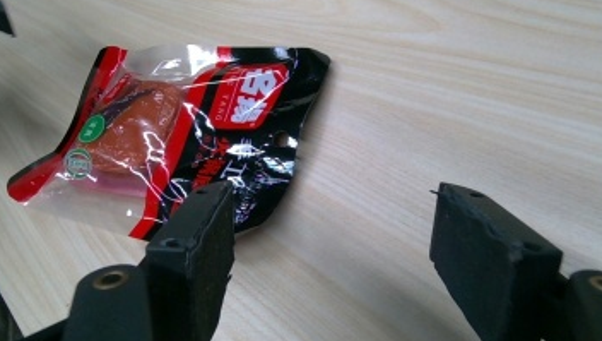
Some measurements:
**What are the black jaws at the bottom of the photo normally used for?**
Gripping and picking things up

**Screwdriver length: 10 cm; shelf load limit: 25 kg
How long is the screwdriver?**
10 cm

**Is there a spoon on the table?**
No, there isn't a spoon in view.

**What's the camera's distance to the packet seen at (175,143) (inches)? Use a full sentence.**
In camera coordinates, the packet seen at (175,143) has a depth of 7.2 inches.

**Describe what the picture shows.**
A shiny black, red and clear packet with something brown inside lies on a pale wood-grain surface, with two black gripper fingers in the foreground.

